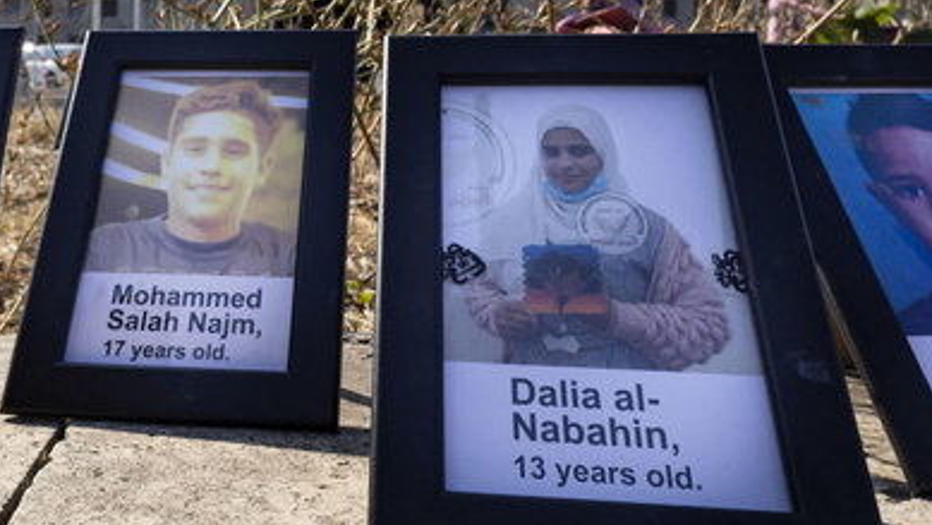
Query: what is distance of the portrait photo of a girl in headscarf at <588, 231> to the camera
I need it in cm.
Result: 51.5 centimetres
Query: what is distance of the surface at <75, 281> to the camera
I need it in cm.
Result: 64.4 centimetres
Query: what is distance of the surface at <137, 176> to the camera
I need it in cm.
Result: 66.7 centimetres
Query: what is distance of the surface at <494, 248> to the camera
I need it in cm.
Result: 51.6 centimetres
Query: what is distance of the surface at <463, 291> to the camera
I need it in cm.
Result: 50.6 centimetres
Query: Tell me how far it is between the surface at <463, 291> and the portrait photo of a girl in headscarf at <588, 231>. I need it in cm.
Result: 5.6 centimetres
